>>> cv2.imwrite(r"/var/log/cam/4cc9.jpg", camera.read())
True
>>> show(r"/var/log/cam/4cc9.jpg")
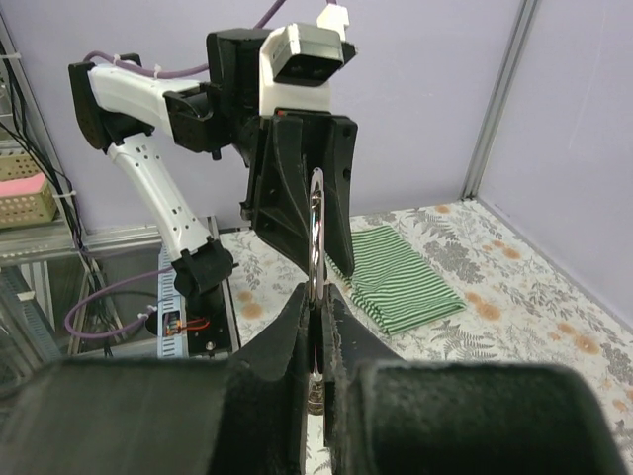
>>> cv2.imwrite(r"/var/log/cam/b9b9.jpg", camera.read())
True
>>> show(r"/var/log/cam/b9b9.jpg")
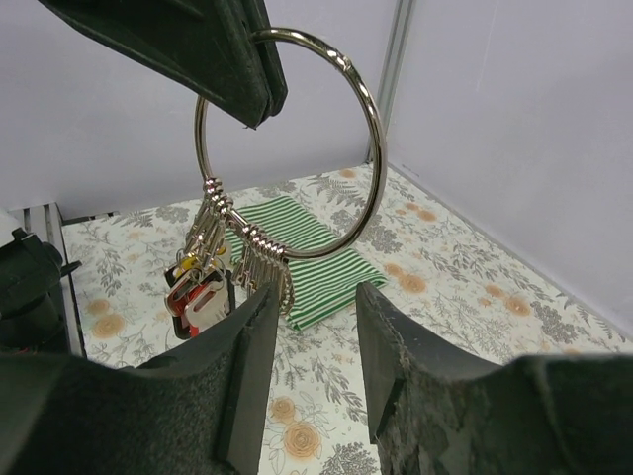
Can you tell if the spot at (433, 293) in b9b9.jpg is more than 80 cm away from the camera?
No

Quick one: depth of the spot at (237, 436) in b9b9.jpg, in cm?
7.8 cm

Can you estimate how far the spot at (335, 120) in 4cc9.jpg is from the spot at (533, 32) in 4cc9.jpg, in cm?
82.0 cm

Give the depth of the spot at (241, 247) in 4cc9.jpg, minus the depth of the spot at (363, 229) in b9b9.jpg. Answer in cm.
72.0 cm

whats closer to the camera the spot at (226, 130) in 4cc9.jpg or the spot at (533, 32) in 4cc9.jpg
The spot at (226, 130) in 4cc9.jpg

